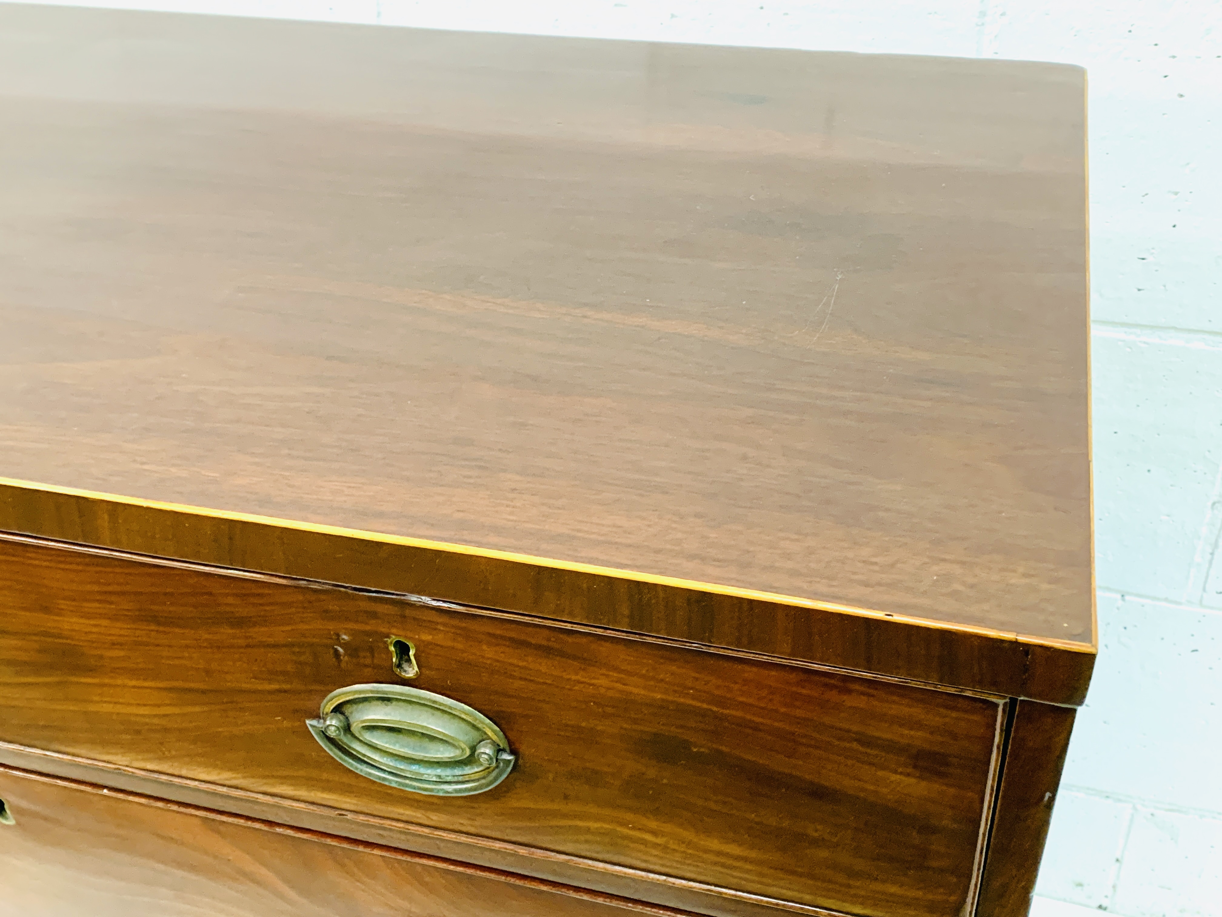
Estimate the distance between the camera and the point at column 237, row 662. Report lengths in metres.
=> 0.779
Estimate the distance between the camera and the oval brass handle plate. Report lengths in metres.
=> 0.779
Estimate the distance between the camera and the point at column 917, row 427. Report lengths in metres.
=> 0.742
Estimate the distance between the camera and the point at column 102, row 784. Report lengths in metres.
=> 0.869
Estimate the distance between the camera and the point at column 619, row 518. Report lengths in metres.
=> 0.696
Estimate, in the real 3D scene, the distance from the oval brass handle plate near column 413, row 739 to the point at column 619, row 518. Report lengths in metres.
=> 0.158
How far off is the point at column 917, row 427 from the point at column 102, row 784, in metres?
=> 0.434
